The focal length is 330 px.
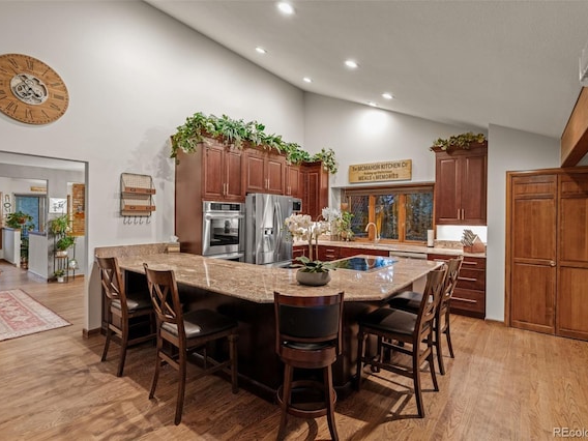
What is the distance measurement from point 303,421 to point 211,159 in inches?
129

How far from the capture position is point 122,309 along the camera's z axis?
3037mm

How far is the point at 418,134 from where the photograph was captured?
567cm

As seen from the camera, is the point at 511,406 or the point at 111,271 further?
the point at 111,271

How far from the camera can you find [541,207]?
13.8 feet

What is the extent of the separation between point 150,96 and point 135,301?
109 inches

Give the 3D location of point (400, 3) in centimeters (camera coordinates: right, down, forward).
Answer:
(64, -131, 203)

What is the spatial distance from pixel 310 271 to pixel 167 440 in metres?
1.44

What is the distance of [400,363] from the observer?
327cm

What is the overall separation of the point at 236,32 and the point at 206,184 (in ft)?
6.68

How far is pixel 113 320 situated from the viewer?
3.71 m

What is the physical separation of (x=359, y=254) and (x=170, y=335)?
13.0ft

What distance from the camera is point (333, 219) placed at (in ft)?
8.34

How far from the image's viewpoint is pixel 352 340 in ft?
8.77

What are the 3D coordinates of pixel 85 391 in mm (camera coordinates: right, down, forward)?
(-1693, 1391, 2693)

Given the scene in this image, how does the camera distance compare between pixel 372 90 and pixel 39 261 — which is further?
pixel 39 261

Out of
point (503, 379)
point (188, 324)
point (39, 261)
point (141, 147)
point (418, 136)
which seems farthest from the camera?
point (39, 261)

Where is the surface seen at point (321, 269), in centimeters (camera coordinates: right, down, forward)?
(21, 37, 255)

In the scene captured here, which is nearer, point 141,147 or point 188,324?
point 188,324

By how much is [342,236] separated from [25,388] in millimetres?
5095

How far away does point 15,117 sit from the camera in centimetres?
330

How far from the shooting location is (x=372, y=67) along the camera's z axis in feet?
11.2

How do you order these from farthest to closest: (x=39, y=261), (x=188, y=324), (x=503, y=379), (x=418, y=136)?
1. (x=39, y=261)
2. (x=418, y=136)
3. (x=503, y=379)
4. (x=188, y=324)
